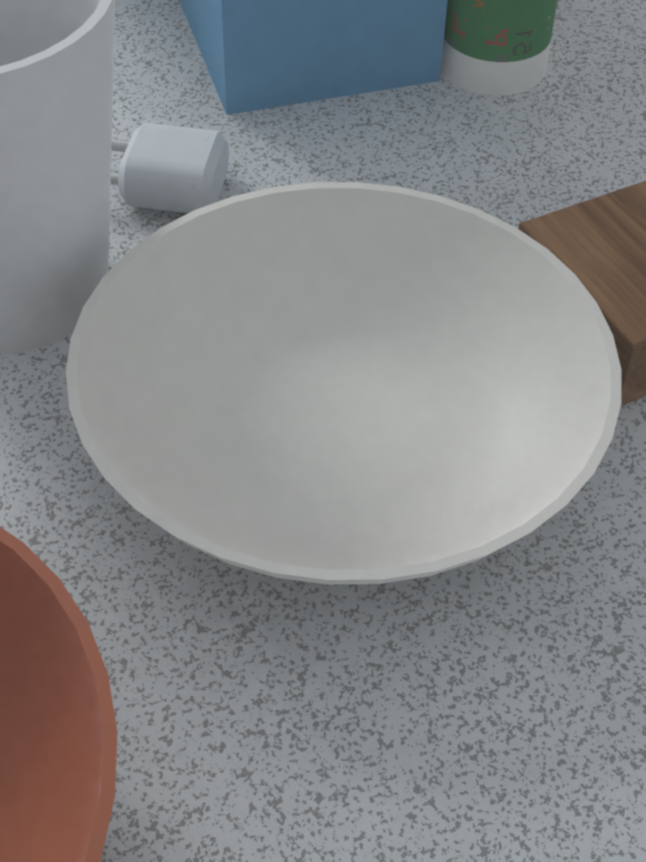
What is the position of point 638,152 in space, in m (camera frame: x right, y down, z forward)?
(0.118, -0.104, 0.501)

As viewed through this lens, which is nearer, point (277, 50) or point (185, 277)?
point (185, 277)

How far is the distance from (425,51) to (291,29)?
2.24 inches

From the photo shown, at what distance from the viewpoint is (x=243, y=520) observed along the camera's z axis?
37.4 cm

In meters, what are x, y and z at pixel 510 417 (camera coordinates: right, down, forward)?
(0.056, -0.004, 0.400)

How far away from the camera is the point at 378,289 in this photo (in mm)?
433

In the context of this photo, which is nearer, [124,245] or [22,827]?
[22,827]

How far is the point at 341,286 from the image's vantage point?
0.434m

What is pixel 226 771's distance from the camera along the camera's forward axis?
13.02 inches

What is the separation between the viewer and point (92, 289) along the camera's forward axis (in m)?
0.427

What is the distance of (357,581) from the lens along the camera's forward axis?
1.085 feet

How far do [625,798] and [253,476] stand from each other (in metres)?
0.136

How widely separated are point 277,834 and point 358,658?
0.175 ft

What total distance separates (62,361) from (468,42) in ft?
0.679

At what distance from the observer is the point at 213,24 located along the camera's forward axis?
50.2 cm

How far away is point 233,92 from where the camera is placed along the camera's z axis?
1.661ft
